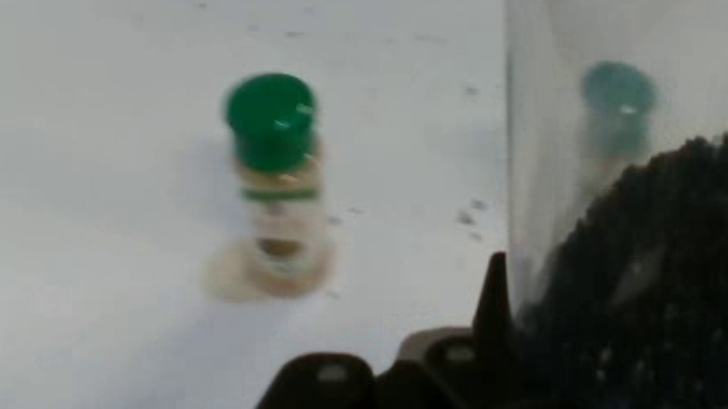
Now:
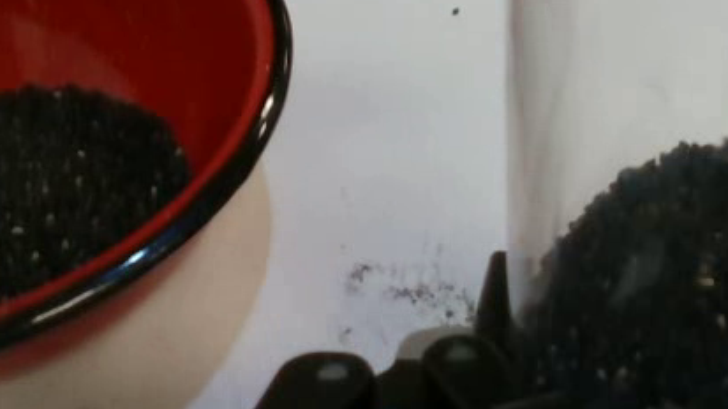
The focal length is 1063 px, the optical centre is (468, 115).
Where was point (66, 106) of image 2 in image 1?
out of view
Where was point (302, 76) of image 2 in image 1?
out of view
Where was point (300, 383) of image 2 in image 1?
on the gripper
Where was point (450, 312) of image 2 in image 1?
out of view
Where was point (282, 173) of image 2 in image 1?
out of view
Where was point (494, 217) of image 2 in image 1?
out of view
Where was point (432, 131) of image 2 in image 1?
out of view
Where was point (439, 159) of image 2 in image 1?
out of view
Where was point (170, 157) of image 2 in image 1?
out of view
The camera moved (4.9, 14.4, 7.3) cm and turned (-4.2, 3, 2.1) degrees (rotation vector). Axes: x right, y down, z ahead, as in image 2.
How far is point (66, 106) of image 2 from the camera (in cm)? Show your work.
Same point in image 1: out of view, so can't triangulate
Estimated depth ≈ 30.2 cm
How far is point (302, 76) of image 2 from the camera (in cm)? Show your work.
Same point in image 1: out of view, so can't triangulate
Estimated depth ≈ 32.4 cm
